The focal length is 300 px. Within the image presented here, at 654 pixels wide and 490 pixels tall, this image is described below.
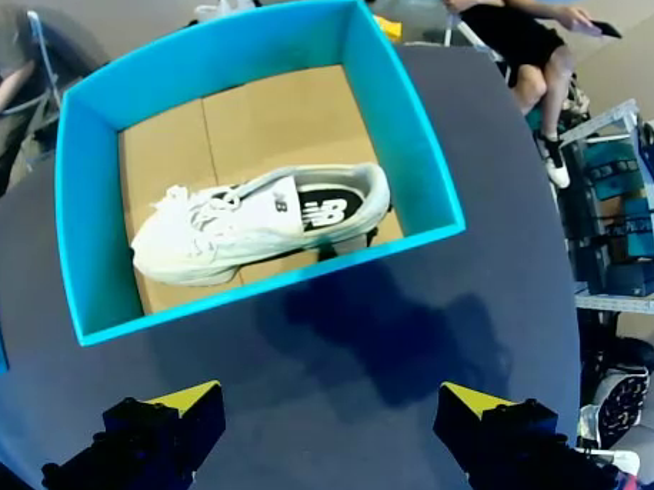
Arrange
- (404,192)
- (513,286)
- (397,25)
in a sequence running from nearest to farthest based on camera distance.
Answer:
(404,192) < (513,286) < (397,25)

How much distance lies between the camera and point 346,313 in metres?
0.36

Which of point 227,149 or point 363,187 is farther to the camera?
point 227,149

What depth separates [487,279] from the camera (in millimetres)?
389

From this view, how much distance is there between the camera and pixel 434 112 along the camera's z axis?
416mm

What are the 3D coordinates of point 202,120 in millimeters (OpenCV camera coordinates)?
(-173, -178, 372)

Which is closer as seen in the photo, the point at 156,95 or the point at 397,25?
the point at 156,95

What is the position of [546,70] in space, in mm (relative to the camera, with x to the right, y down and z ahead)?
(745, -636, 705)

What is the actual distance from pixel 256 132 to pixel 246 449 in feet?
1.41

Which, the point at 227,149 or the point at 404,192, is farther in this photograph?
the point at 227,149

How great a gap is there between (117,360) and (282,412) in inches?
9.74

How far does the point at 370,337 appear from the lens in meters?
0.36

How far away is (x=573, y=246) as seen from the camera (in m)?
1.09

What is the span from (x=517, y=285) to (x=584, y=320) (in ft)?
3.97

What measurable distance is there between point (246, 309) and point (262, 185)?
0.16m

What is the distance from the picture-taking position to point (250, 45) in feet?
1.01

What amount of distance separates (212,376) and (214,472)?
0.16 m

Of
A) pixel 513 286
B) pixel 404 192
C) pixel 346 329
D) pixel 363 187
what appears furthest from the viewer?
pixel 513 286

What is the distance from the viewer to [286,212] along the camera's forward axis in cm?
26.4

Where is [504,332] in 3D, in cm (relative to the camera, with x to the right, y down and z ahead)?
(26.9, 12.5, 38.3)

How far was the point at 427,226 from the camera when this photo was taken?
0.30m

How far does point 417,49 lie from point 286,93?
25.4 cm

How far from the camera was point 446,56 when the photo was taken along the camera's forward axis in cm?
43.6
